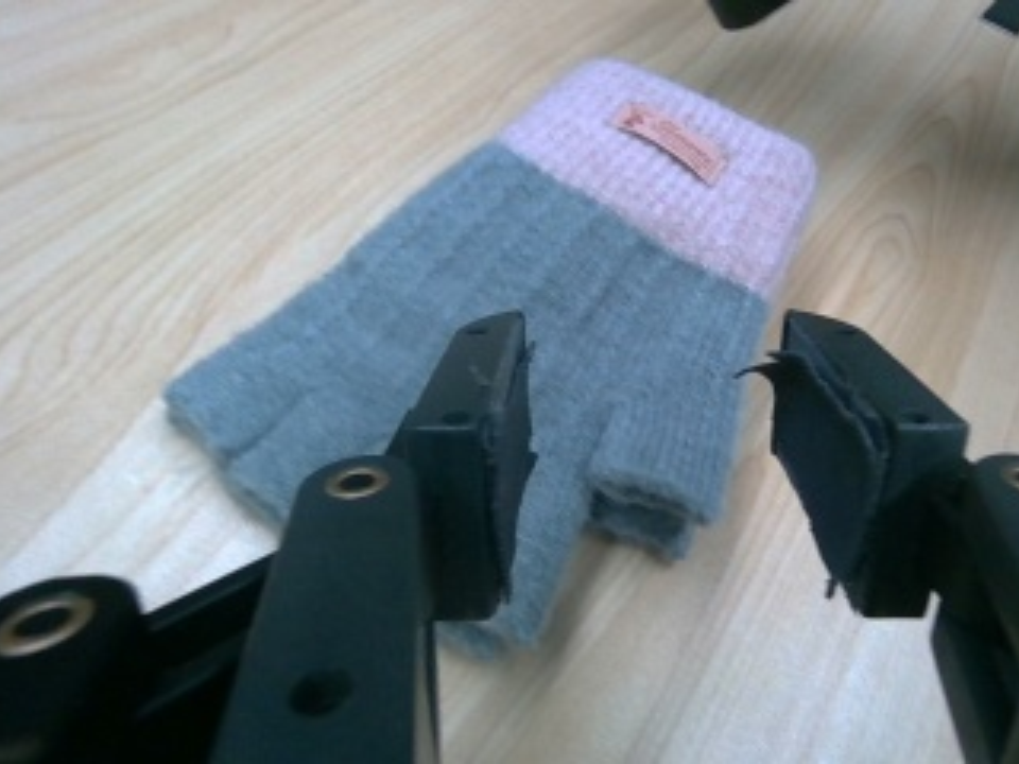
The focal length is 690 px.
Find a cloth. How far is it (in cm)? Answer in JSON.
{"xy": [609, 224], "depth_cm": 17.1}
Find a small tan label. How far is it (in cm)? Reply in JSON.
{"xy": [698, 154], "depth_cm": 18.0}
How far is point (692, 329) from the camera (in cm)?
16.8
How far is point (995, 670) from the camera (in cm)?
6.9
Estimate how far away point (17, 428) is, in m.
0.149
